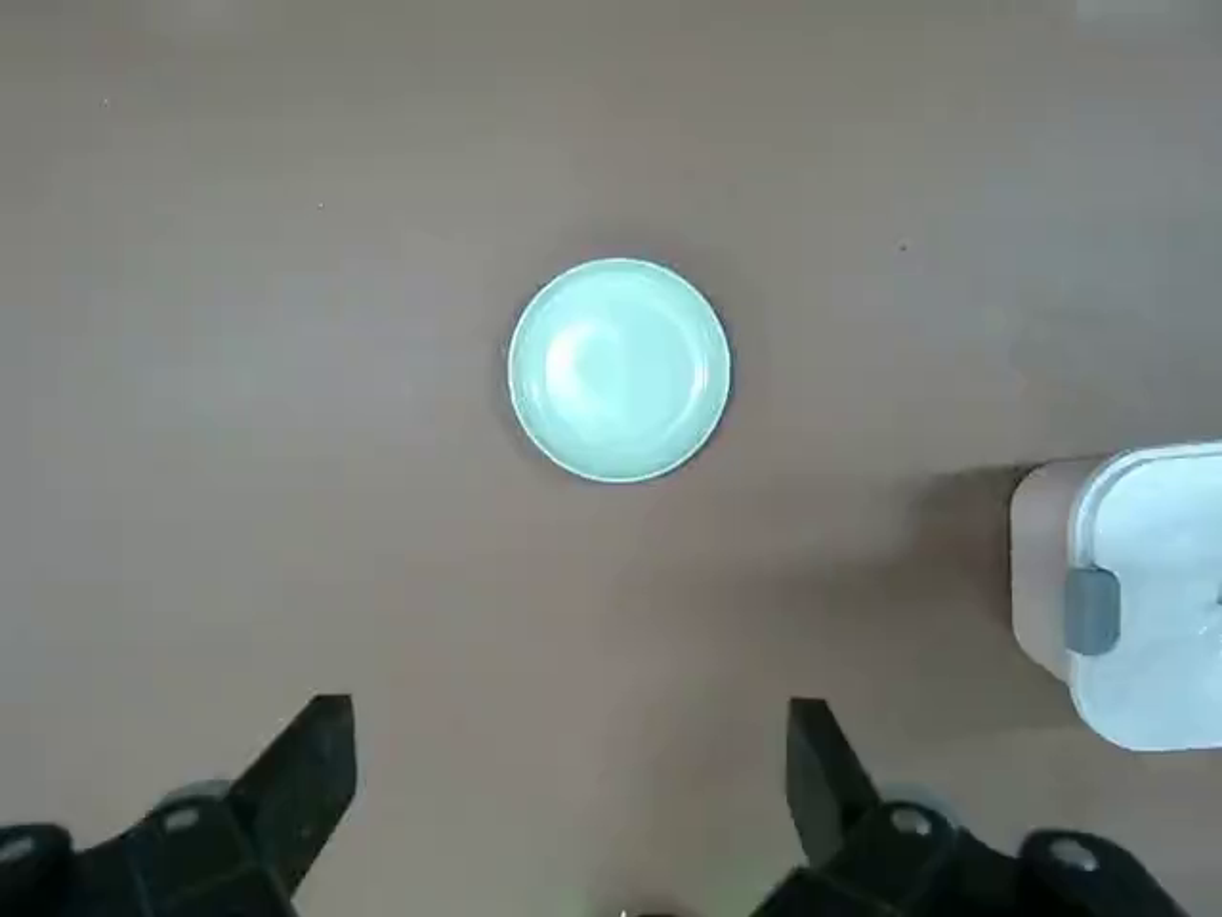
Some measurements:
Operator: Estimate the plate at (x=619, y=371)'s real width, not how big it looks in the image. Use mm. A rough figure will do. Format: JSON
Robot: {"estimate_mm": 203}
